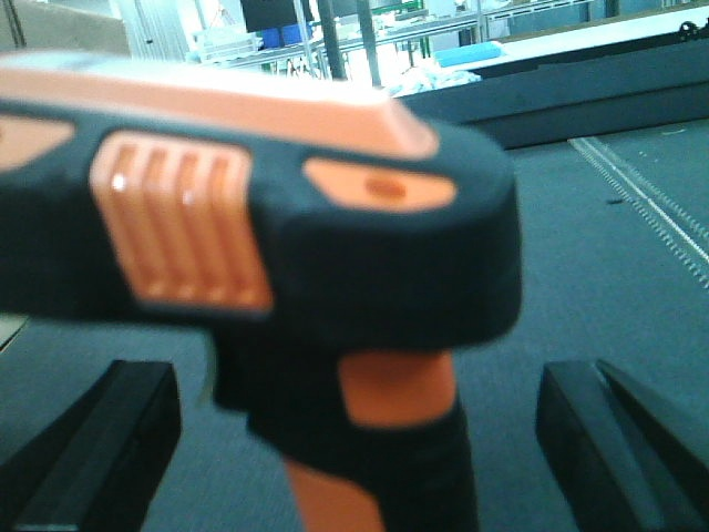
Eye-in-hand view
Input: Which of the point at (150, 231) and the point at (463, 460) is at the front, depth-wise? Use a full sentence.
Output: Of the point at (150, 231) and the point at (463, 460), the camera is closer to the point at (150, 231).
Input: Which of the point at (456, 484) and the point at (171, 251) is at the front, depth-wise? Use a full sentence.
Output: Of the point at (456, 484) and the point at (171, 251), the camera is closer to the point at (171, 251).
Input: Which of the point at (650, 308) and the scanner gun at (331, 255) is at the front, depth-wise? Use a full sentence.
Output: Of the point at (650, 308) and the scanner gun at (331, 255), the camera is closer to the scanner gun at (331, 255).
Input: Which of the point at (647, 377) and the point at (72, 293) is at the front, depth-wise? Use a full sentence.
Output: Of the point at (647, 377) and the point at (72, 293), the camera is closer to the point at (72, 293).
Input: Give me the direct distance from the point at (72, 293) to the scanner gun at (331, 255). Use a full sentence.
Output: Measured in 3D, the distance from the point at (72, 293) to the scanner gun at (331, 255) is 0.040 m.
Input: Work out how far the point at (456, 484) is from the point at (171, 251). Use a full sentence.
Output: The estimated distance from the point at (171, 251) to the point at (456, 484) is 0.082 m.
